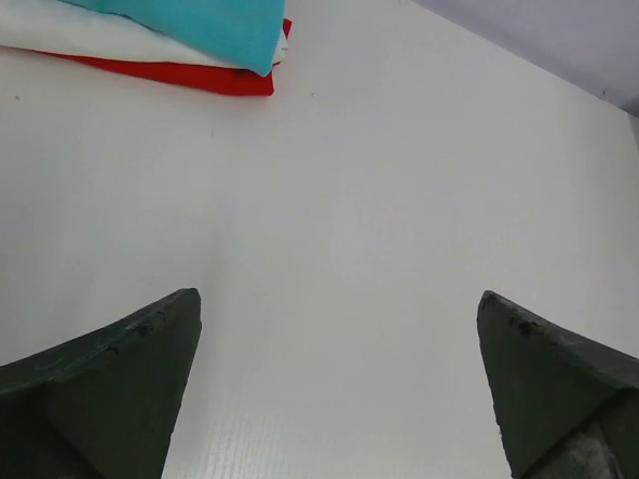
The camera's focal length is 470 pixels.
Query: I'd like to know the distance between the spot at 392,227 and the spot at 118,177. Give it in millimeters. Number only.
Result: 232
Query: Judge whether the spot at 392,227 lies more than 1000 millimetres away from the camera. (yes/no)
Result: No
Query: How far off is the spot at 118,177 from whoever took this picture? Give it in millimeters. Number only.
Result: 347
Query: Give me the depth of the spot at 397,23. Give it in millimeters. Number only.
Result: 543
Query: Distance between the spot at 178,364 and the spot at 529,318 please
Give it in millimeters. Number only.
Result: 95
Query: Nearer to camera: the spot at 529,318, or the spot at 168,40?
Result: spot at 529,318
